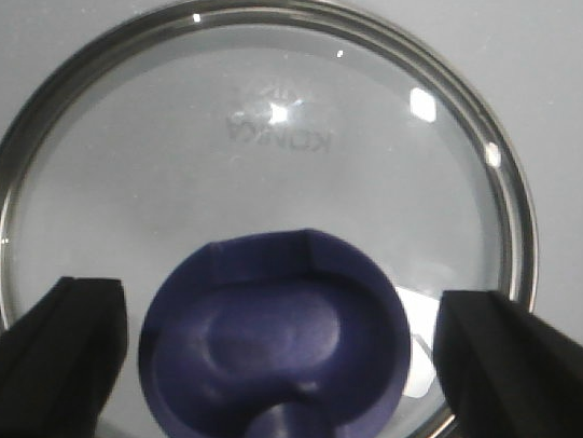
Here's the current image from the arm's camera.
(1) Work out how far the point at 285,180 is from the camera's viewpoint. Measure in millimeters.
Solution: around 169 millimetres
(2) Tell me which of the point at 196,25 and the point at 337,303 sits nearer to the lens.
Solution: the point at 337,303
(3) Am I right that the point at 392,64 is closer to the camera than the point at 396,336, or not? Write 1 for yes and 0 for no.
Solution: 0
